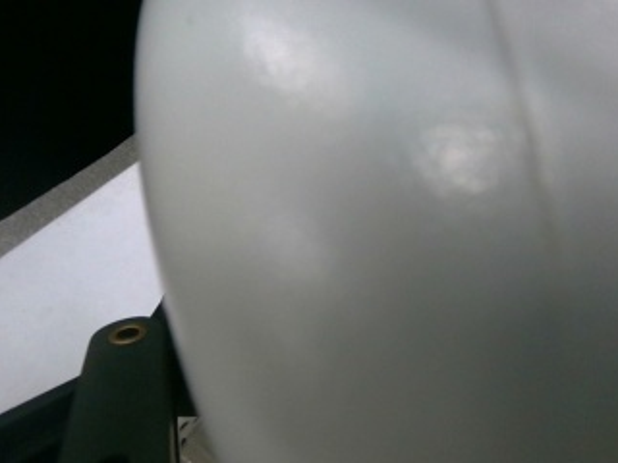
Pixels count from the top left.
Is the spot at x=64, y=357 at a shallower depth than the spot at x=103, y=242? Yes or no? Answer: yes
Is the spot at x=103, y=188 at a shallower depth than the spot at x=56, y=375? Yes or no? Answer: no
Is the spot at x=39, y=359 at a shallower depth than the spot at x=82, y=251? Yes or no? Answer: yes
